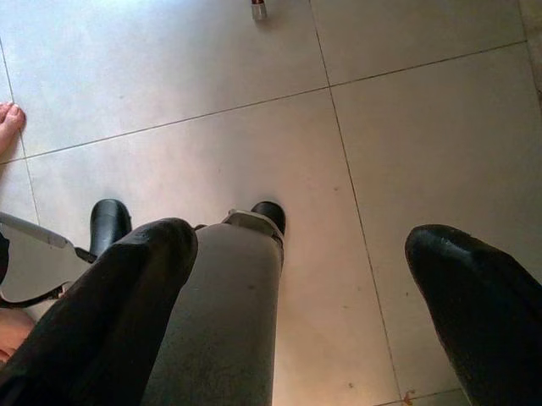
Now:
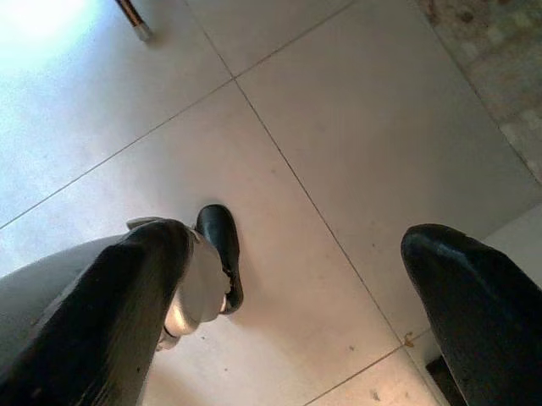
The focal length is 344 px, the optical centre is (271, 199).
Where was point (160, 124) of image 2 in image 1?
[243, 106]
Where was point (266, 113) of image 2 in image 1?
[349, 131]
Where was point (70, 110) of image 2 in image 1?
[161, 61]
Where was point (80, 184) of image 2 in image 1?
[145, 136]
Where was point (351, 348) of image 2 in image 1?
[350, 386]
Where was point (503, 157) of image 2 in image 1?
out of view
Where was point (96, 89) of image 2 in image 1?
[193, 50]
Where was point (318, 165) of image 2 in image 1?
[381, 198]
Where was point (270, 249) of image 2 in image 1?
[306, 262]
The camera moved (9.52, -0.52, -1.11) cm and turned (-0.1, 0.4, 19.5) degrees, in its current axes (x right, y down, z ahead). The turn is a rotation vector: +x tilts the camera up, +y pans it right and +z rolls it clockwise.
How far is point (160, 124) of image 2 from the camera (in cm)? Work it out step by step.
Match in image 1: (243, 106)
Lens distortion: small
Without the rotation = (243, 106) rotated by (0.1, -0.4, -19.5) degrees = (211, 120)
Parallax in x = 211 - 160 = 51 px
Pixels from centre = 211 - 271 = -60 px
Depth = (focal length · move right - pixels from centre · move ahead) / parallax = (344 · 9.52 - (-60) · (-1.11)) / 51 = (3274.88 - 66.6) / 51 = 3208.28 / 51 = 62.9 cm
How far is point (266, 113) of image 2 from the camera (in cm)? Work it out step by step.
Match in image 1: (349, 131)
Lens distortion: small
Without the rotation = (349, 131) rotated by (0.1, -0.4, -19.5) degrees = (319, 109)
Parallax in x = 319 - 266 = 53 px
Pixels from centre = 319 - 271 = 48 px
Depth = (focal length · move right - pixels from centre · move ahead) / parallax = (344 · 9.52 - 48 · (-1.11)) / 53 = (3274.88 - (-53.28)) / 53 = 3328.16 / 53 = 62.8 cm
